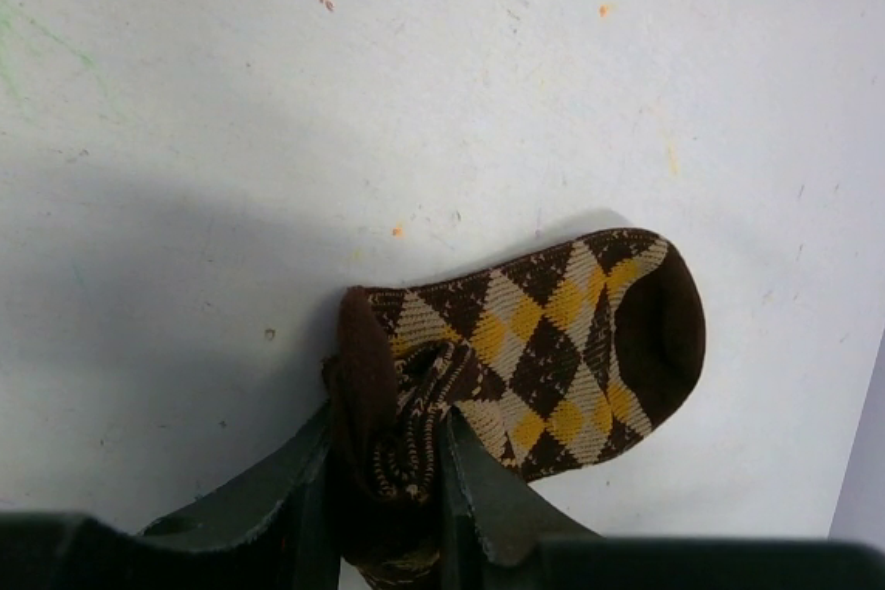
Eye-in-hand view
The patterned sock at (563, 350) sits 6.9 cm from the gripper's fingertips.
